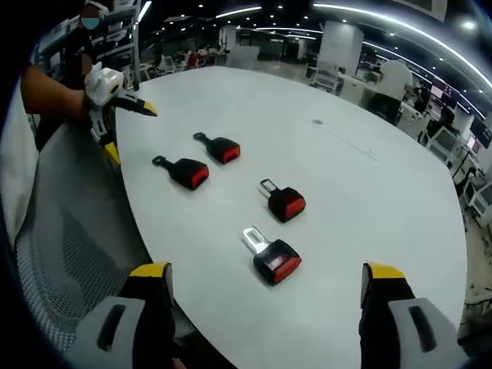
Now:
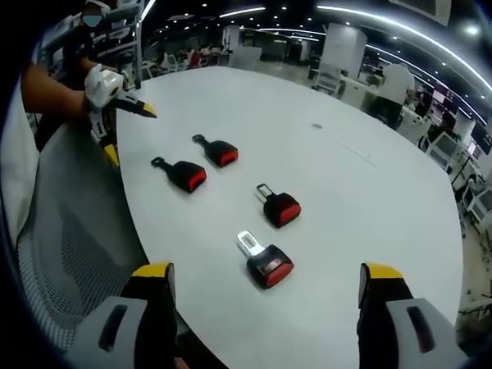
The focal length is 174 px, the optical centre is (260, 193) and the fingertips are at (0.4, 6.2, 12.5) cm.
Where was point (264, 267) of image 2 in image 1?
[271, 263]
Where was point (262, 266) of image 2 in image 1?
[269, 261]
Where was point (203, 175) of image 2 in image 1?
[206, 172]
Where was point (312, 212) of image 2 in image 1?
[315, 208]
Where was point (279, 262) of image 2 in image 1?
[286, 257]
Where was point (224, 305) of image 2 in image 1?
[230, 303]
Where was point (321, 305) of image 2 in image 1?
[328, 300]
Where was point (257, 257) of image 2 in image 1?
[263, 252]
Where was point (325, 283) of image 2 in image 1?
[332, 278]
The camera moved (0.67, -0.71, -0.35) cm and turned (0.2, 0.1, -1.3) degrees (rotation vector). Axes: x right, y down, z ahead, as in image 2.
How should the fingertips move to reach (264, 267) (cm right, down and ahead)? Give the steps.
In image 1: (271, 263)
Lens distortion: small
With the camera's turn undone = (271, 263) rotated by (-0.2, -0.1, 1.3) degrees = (269, 264)
Shift in x = 269 - 264 = 5 px, too small to triangulate
Depth by eye ≈ 21.6 cm
Right of the camera ≈ 0.5 cm
Down from the camera ≈ 9.8 cm
Offset = (right, down, depth) - fingertips = (0.5, 9.8, 21.6) - (0.4, 6.2, 12.5) = (0.1, 3.6, 9.1) cm
Between the fingers? no
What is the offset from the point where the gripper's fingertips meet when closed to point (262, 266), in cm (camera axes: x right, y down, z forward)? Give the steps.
In image 1: (269, 261)
Lens distortion: small
With the camera's turn undone = (269, 261) rotated by (-0.2, -0.1, 1.3) degrees = (267, 262)
Shift in x = 267 - 262 = 5 px, too small to triangulate
Depth by eye ≈ 21.8 cm
Right of the camera ≈ 0.3 cm
Down from the camera ≈ 9.6 cm
Offset = (right, down, depth) - fingertips = (0.3, 9.6, 21.8) - (0.4, 6.2, 12.5) = (-0.1, 3.4, 9.3) cm
Between the fingers? no
